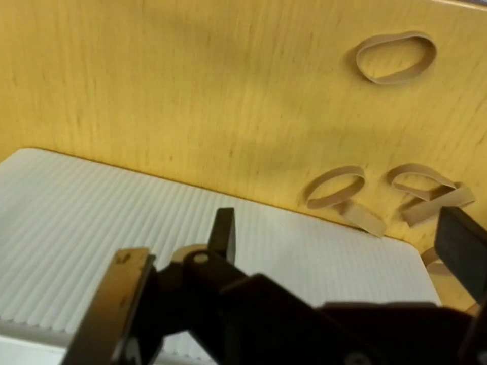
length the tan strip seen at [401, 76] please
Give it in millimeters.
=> I'd say 51 mm.
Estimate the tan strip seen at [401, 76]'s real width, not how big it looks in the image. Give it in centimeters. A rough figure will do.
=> Close to 3 cm.
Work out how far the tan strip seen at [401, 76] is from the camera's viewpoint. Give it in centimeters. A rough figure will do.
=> The depth is 25 cm.
